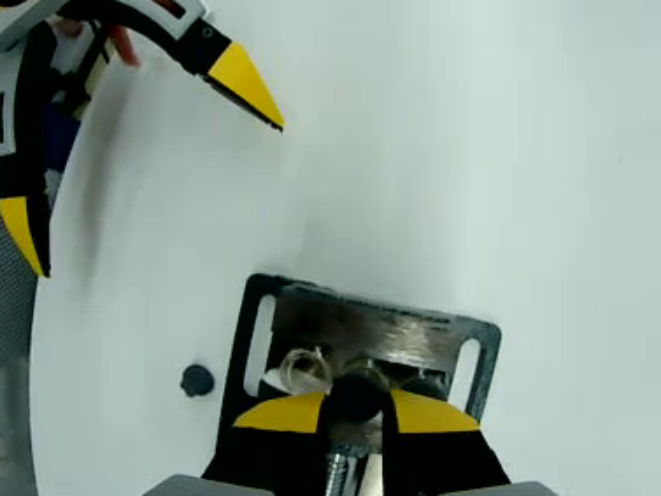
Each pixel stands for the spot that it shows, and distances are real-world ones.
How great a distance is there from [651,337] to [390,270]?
0.577ft

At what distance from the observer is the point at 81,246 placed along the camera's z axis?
0.728ft

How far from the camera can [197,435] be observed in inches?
7.62

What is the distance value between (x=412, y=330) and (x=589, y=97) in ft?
0.637

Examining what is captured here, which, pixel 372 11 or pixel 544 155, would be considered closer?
pixel 544 155

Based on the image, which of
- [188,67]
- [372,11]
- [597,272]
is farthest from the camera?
[372,11]

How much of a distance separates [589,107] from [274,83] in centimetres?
20.8

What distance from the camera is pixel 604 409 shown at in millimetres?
163

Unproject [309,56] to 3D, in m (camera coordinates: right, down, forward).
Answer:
(-0.015, -0.122, 0.216)

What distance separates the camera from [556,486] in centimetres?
16.0

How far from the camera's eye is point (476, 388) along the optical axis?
17.3 centimetres

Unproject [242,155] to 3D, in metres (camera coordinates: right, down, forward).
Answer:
(-0.053, -0.054, 0.212)

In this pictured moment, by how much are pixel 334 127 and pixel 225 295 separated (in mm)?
114

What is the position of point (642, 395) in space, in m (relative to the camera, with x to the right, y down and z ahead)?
(0.192, 0.099, 0.159)

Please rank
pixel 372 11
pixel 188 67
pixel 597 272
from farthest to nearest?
pixel 372 11 > pixel 597 272 > pixel 188 67

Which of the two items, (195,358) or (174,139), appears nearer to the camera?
(195,358)

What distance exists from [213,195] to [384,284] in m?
0.111

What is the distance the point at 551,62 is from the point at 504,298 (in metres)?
0.161

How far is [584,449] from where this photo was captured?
0.161 meters

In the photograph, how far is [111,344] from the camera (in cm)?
20.9

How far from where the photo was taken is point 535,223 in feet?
0.603

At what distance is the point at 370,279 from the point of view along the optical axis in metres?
0.192

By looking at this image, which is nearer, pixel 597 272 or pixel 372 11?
pixel 597 272
